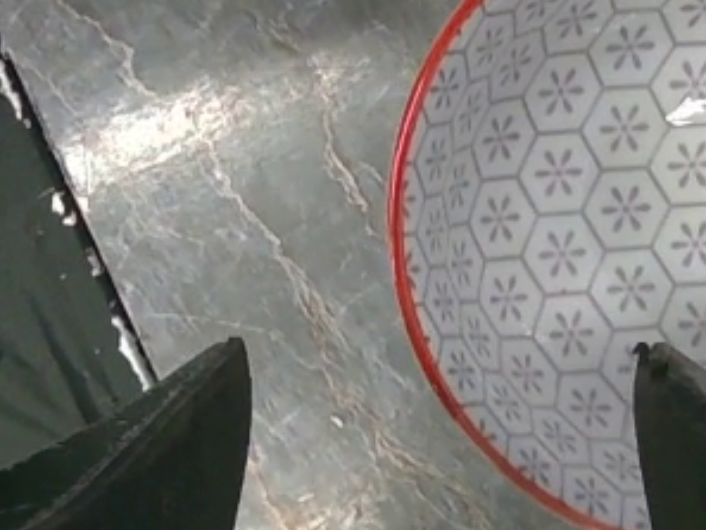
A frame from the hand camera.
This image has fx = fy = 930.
Depth to the point at 602,136, please. Give it in inches. Format: JSON

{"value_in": 7.6}

Could you estimate how far the point at 459,169 is from the camera (inches)? Format: JSON

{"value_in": 6.9}

Let me know the depth of the point at 169,105. Give it in inches. Format: JSON

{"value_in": 9.1}

Tell me if the point at 217,521 is farther away than the point at 62,310. Format: JSON

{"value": false}

How far is the point at 362,115 from where the picture was taken (inches)? Format: JSON

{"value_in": 8.9}

